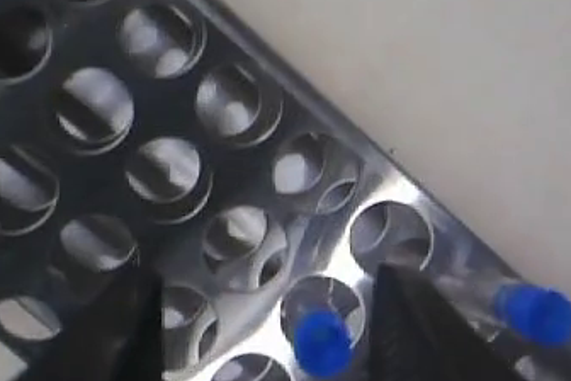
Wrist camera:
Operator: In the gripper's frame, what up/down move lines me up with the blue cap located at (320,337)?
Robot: Move the gripper 4 centimeters down.
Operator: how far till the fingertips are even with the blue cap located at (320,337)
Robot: Estimated 5 centimeters.
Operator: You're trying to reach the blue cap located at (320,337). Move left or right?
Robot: Right, no doubt.
